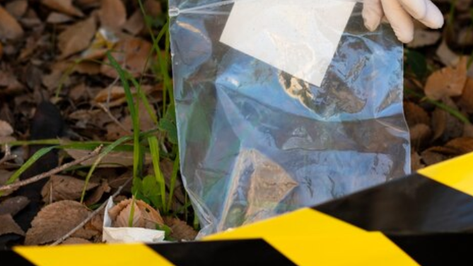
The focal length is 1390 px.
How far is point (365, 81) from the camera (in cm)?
111.7
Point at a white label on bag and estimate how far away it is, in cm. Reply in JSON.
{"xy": [290, 19], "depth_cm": 110.7}
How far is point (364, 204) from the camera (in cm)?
90.7
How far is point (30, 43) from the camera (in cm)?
140.2
